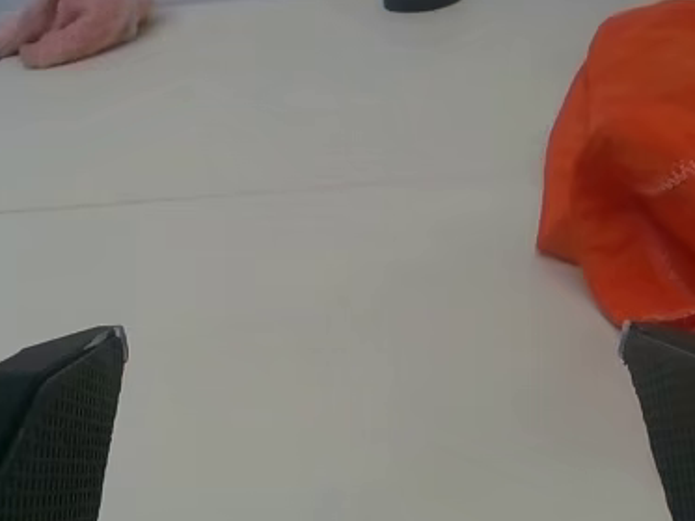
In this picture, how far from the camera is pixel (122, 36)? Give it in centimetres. 61.1 centimetres
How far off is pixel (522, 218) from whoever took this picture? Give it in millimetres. 304 millimetres
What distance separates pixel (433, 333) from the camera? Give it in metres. 0.253 metres
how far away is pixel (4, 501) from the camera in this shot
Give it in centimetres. 6.3 centimetres
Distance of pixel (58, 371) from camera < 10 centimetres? Yes
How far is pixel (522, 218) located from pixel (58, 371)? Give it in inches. 9.8 inches
